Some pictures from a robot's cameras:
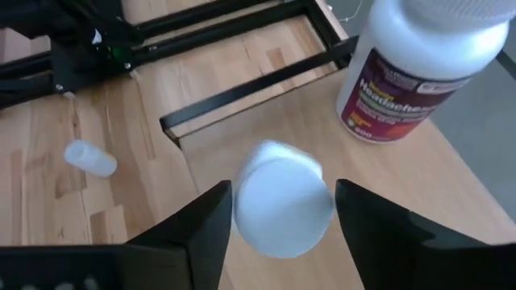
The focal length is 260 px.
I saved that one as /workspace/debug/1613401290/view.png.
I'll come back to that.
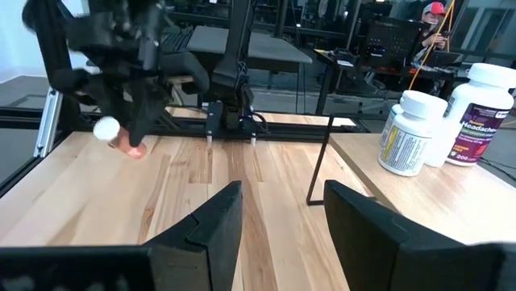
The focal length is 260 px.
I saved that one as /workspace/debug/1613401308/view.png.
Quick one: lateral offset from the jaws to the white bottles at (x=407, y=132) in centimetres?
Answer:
right 15.3 cm
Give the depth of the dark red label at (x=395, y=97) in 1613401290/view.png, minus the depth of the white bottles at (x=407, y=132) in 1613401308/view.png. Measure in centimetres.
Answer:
-15.9 cm
